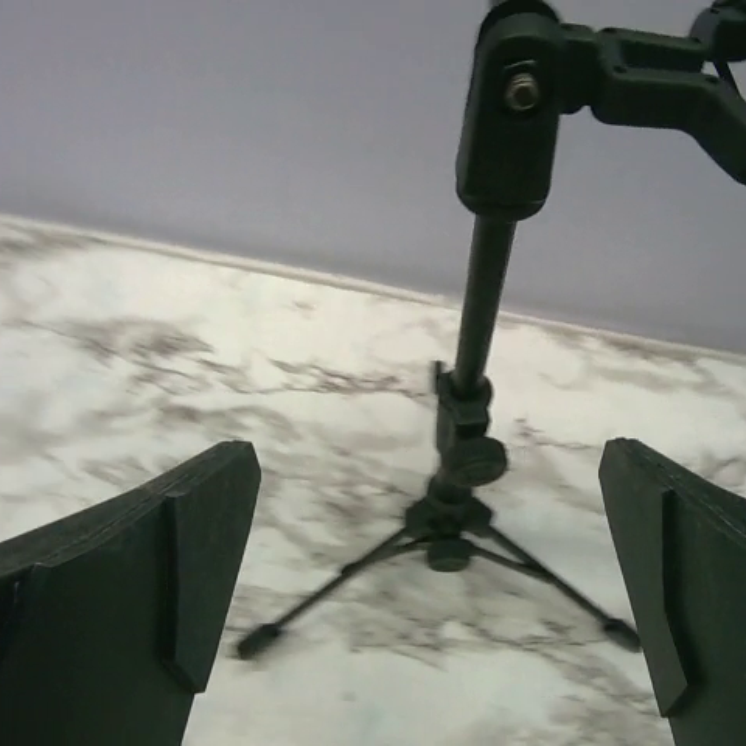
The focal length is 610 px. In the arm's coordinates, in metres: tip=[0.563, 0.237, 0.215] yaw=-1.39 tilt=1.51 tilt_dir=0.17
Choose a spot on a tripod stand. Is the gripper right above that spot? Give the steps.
Tripod stand: pixel (446, 516)
Spot straight below the gripper: (406, 647)
Error right in the picture ≈ 0.015 m
Error up in the picture ≈ 0.042 m
Picture right, in the arm's axes = (cos(yaw), sin(yaw)) = (cos(-1.39), sin(-1.39)) = (0.180, -0.984)
Picture up, in the arm's axes = (-sin(yaw), cos(yaw)) = (0.984, 0.180)
Move = error right · picture right + error up · picture up = 0.015 · (0.180, -0.984) + 0.042 · (0.984, 0.180) = (0.044, -0.007) m
Target = tip + move = (0.563, 0.237) + (0.044, -0.007) = (0.607, 0.230) m
Length of the move = √(0.044² + (-0.007)²) = 0.045 m
Lined up (within 0.02 m)? 0.045 ≥ 0.02, so no
